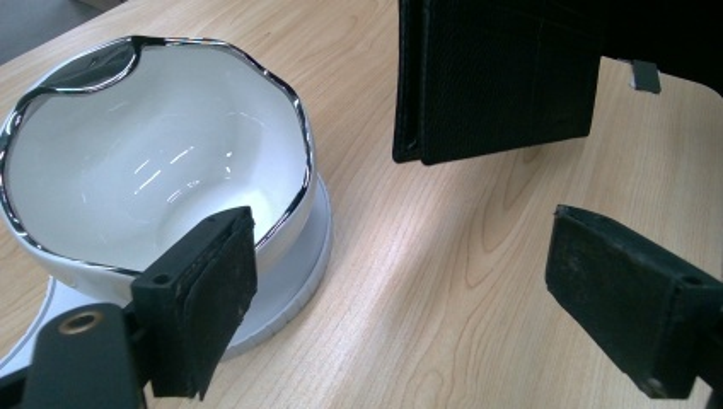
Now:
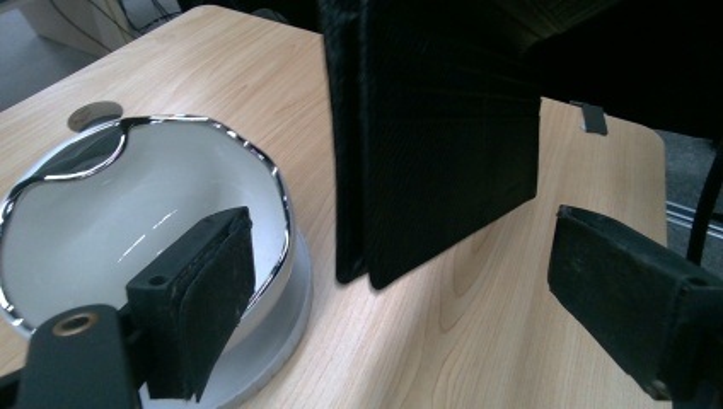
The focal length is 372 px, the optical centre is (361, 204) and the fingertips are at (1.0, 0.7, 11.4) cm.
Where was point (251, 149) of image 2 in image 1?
[271, 78]
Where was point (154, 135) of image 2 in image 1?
[169, 60]
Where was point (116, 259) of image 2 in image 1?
[132, 192]
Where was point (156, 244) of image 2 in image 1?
[172, 180]
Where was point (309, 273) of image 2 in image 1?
[329, 220]
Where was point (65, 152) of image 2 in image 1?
[73, 65]
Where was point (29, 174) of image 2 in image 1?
[36, 85]
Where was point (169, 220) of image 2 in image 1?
[186, 157]
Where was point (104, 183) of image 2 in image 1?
[117, 106]
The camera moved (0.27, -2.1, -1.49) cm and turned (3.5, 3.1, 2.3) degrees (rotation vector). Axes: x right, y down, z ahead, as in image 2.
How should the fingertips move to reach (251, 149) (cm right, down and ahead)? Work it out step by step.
Same point in image 1: (271, 78)
Lens distortion: small
Corrected for the turn = (271, 78) rotated by (-3.5, -3.1, -2.3) degrees = (247, 105)
Shift in y = 105 - 149 = -44 px
Pixels from centre = 105 - 204 = -99 px
Depth = (focal length · move down - pixels from centre · move ahead) / shift = (372 · (-2.1) - (-99) · (-1.49)) / (-44) = (-781.2 - 147.51) / (-44) = -928.71 / (-44) = 21.1 cm
Right of the camera = (x - centre x) · depth / focal length = (251 - 361) · 21.1 / 372 = -6.2 cm
Down from the camera = (y - centre y) · depth / focal length = (149 - 204) · 21.1 / 372 = -3.1 cm
Offset = (right, down, depth) - fingertips = (-6.2, -3.1, 21.1) - (1.0, 0.7, 11.4) = (-7.2, -3.8, 9.7) cm
Would closing now pinch that exact spot? no
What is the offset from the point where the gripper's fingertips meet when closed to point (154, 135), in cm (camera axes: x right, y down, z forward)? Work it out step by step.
Same point in image 1: (169, 60)
Lens distortion: small
Corrected for the turn = (169, 60) rotated by (-3.5, -3.1, -2.3) degrees = (142, 90)
Shift in y = 90 - 135 = -45 px
Pixels from centre = 90 - 204 = -114 px
Depth = (focal length · move down - pixels from centre · move ahead) / shift = (372 · (-2.1) - (-114) · (-1.49)) / (-45) = (-781.2 - 169.86) / (-45) = -951.06 / (-45) = 21.1 cm
Right of the camera ≈ -11.9 cm
Down from the camera ≈ -4.0 cm
Offset = (right, down, depth) - fingertips = (-11.9, -4.0, 21.1) - (1.0, 0.7, 11.4) = (-12.9, -4.7, 9.7) cm
Would closing now pinch that exact spot? no
